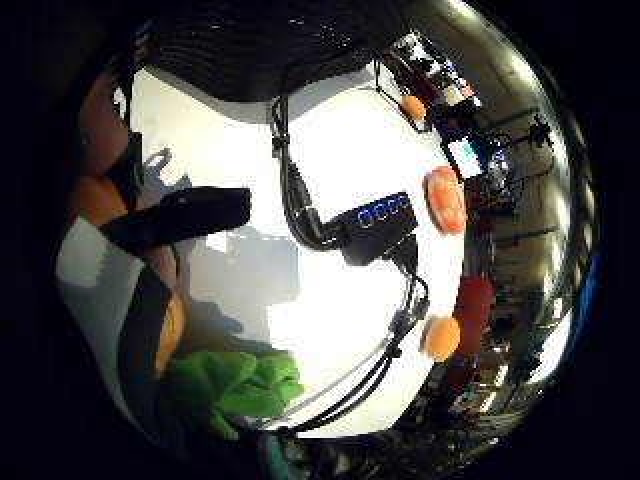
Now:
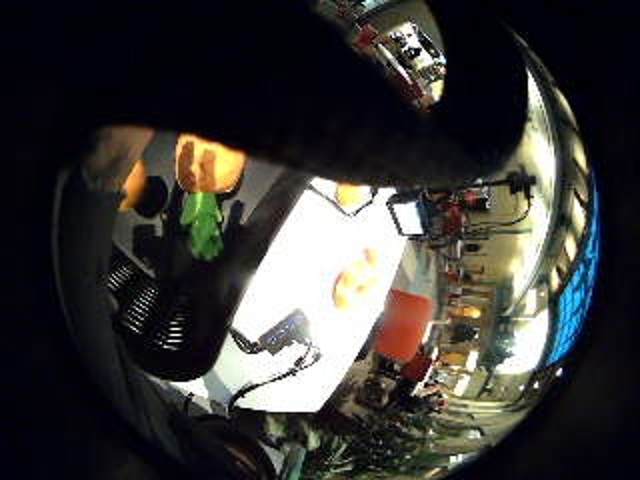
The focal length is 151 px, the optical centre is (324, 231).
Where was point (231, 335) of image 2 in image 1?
[280, 183]
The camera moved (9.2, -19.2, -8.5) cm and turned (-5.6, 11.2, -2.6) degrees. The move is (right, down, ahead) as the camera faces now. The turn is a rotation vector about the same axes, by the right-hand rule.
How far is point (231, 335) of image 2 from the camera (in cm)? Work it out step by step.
Same point in image 1: (280, 183)
Lens distortion: too large to triangulate
Estimated depth ~ 16.7 cm
